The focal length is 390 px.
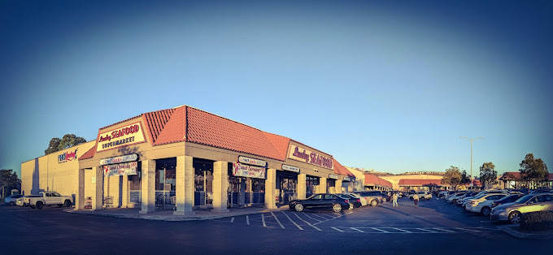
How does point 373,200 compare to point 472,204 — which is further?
point 373,200

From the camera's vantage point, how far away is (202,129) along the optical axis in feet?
89.9

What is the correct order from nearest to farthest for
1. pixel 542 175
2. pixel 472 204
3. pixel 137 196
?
pixel 472 204
pixel 137 196
pixel 542 175

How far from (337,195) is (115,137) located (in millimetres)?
19009

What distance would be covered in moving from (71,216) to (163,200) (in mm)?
6742

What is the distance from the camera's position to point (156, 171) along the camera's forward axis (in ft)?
105

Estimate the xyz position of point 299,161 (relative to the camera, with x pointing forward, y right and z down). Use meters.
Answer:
(40.41, 2.41, 3.51)

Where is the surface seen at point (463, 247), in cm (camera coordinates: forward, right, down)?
(1242, 600, 384)

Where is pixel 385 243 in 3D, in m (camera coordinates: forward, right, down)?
(13.26, 3.71, 3.96)

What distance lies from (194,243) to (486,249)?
9306 millimetres

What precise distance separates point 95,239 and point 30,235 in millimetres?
3324

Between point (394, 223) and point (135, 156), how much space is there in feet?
57.8

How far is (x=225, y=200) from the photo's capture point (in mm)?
27391

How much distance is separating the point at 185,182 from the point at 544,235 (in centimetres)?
1831

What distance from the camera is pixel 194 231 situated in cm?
1670

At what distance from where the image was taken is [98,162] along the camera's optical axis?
106 feet

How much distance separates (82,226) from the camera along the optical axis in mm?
18656

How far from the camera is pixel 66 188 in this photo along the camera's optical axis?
44719 millimetres

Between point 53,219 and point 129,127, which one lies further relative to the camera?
point 129,127

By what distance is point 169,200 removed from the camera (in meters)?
30.7

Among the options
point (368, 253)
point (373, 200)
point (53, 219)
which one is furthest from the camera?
point (373, 200)

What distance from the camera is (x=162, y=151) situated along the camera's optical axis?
25.7 meters
